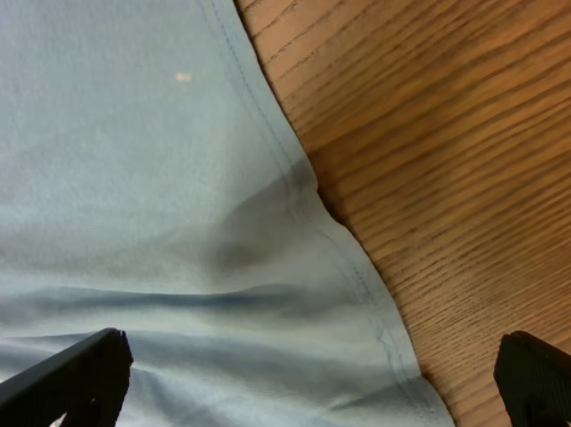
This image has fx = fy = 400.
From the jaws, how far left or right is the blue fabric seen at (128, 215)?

Left 9.7 centimeters.

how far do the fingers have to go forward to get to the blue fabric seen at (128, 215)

11.2 centimeters.

